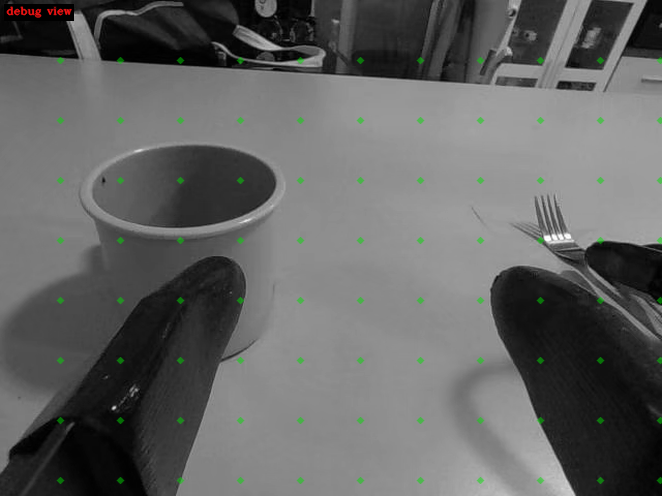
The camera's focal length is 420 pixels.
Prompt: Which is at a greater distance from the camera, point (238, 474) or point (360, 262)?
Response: point (360, 262)

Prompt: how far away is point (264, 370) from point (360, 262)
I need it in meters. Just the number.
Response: 0.105

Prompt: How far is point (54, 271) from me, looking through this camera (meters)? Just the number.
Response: 0.243

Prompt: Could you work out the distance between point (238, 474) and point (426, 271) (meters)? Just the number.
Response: 0.170

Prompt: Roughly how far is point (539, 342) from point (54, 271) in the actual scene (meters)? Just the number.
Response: 0.259

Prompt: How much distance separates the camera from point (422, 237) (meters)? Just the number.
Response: 0.316

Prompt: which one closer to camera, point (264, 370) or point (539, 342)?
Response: point (539, 342)

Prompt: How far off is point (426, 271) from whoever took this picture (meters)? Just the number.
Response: 0.282

